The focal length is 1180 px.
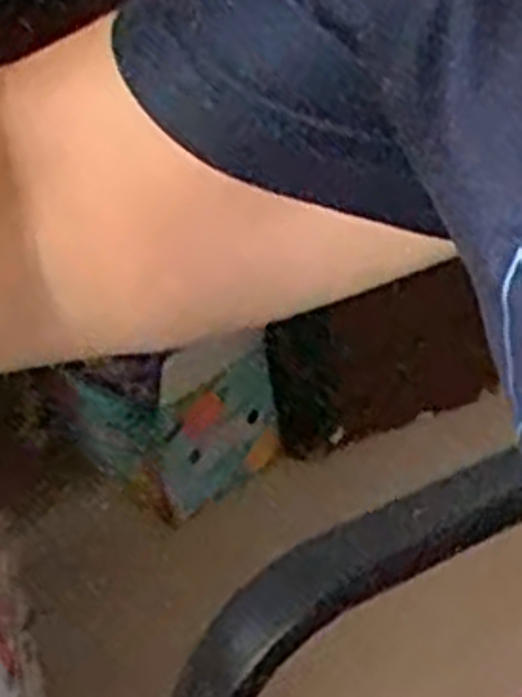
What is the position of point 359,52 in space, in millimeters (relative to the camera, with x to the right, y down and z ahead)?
(24, -72, 283)

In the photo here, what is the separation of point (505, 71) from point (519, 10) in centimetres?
1.3

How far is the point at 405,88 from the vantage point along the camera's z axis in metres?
0.280

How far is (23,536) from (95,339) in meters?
0.920

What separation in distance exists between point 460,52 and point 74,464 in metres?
1.058

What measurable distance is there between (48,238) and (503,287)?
0.146 metres

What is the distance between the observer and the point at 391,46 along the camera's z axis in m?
0.277

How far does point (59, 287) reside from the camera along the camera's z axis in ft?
1.102

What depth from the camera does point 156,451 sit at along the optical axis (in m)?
1.390

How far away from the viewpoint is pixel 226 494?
1526mm

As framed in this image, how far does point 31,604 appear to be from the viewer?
4.099ft

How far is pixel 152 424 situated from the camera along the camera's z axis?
1.364 meters

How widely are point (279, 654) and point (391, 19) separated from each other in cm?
27.2

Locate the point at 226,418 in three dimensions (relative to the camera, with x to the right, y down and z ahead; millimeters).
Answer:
(-42, 88, 1475)

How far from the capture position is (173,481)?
1431 mm

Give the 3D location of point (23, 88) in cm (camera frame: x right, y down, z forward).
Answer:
(-6.9, -7.6, 34.8)

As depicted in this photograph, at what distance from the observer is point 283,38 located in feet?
0.955

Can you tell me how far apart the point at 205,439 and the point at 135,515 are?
129mm
